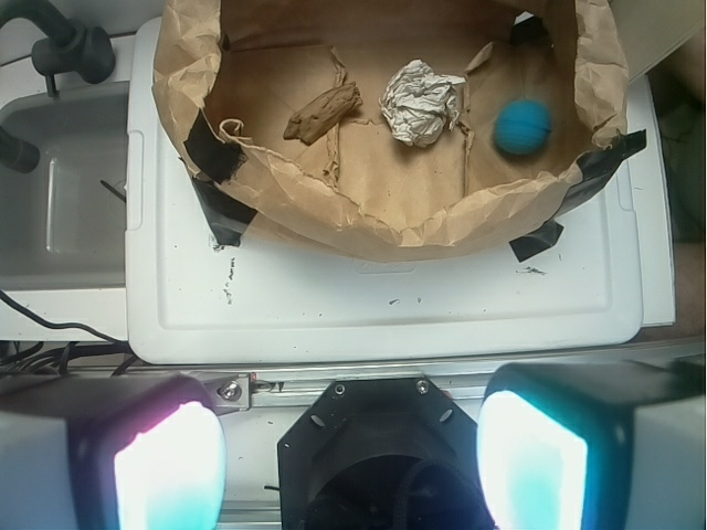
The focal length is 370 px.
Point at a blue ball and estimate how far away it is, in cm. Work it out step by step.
Position in the image: (524, 124)
Edge pixels: (495, 126), (550, 126)
Size in pixels = 550 - 495 = 55 px
Actual size ≈ 3.7 cm
Depth = focal length · actual size / size in pixels = 370 · 3.7 / 55 = 24.9 cm
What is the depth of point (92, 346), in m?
0.288
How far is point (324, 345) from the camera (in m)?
0.280
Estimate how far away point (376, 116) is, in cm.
29.2
